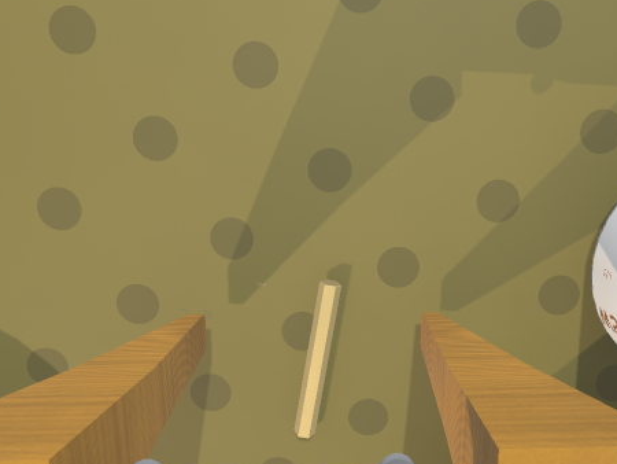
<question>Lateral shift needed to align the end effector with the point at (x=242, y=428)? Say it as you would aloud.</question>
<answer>Left: three centimetres</answer>
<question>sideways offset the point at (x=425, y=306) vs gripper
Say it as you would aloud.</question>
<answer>Right: four centimetres</answer>
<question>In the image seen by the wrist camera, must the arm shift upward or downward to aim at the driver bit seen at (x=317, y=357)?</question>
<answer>Down</answer>
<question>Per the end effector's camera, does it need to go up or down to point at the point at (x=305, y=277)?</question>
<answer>Up</answer>
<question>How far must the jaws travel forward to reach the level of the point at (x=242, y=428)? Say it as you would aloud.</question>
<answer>One centimetre</answer>
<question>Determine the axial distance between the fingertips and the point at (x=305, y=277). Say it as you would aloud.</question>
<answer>One centimetre</answer>
